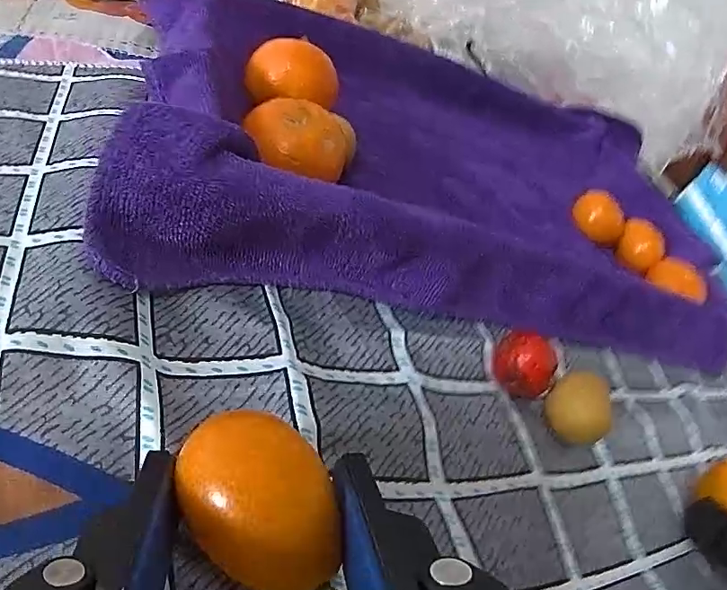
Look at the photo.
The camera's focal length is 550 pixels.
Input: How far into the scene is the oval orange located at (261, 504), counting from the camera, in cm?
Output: 9.5
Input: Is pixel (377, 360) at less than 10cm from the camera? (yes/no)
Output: no
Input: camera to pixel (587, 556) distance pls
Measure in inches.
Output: 6.2
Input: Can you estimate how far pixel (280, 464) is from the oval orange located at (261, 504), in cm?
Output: 0.9
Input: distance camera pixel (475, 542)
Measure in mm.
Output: 141
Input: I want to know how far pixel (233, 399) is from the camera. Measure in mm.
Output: 141
